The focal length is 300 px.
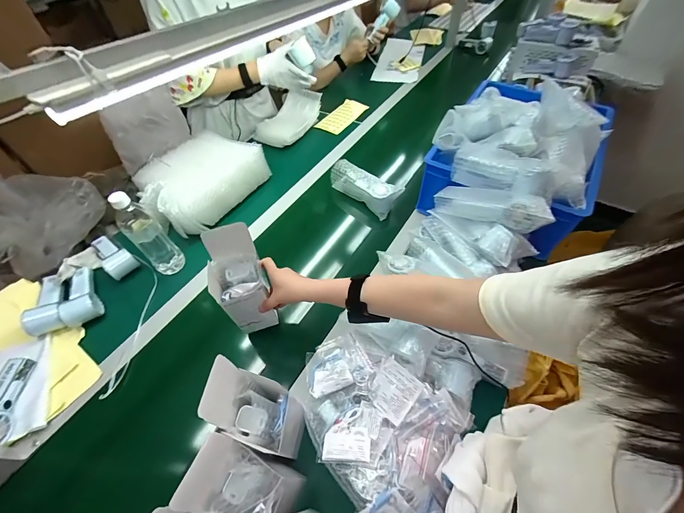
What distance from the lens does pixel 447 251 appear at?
2.074 feet

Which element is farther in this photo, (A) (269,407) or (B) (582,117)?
(B) (582,117)

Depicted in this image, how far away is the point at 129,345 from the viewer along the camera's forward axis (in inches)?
24.48

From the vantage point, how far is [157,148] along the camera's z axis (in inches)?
52.08

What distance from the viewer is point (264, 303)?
531mm

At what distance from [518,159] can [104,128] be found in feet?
5.72

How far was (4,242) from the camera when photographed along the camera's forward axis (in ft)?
3.89

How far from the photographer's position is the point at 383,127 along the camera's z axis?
1519 millimetres

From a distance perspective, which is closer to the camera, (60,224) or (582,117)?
(582,117)

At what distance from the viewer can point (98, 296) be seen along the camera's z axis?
672 millimetres

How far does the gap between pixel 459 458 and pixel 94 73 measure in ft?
2.27

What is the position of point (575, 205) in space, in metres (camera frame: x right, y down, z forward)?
(0.455, -0.100, 0.595)

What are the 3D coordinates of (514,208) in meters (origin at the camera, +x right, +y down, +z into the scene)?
(0.309, -0.085, 0.547)

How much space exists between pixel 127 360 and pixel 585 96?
4.867 feet

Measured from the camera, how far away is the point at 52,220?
1.15 metres

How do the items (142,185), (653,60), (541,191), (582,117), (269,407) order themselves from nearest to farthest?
(269,407)
(541,191)
(582,117)
(142,185)
(653,60)

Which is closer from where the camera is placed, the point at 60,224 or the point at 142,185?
the point at 142,185

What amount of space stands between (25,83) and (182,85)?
51.1cm

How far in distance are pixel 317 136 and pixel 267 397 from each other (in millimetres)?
897

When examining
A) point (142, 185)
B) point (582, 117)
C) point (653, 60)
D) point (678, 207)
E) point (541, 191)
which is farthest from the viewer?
point (678, 207)

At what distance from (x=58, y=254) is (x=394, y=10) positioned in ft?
5.15

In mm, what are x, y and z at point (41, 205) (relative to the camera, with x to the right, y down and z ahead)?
(-1249, -213, 1266)

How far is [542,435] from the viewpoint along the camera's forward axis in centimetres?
23.3
